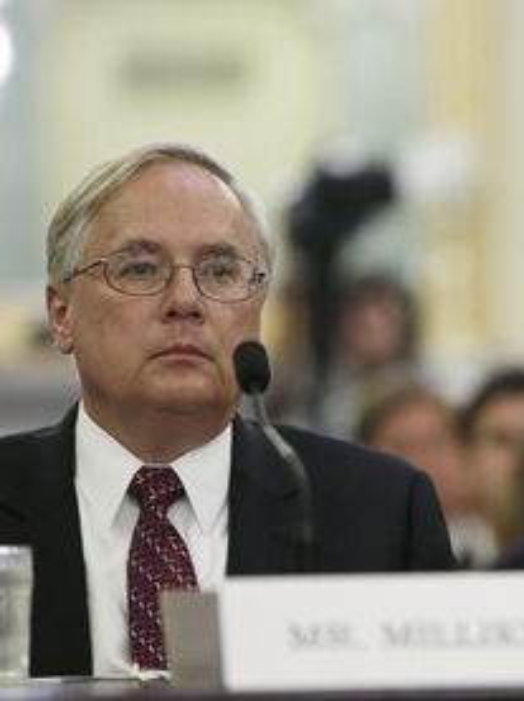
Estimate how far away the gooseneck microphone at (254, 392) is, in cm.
595.0
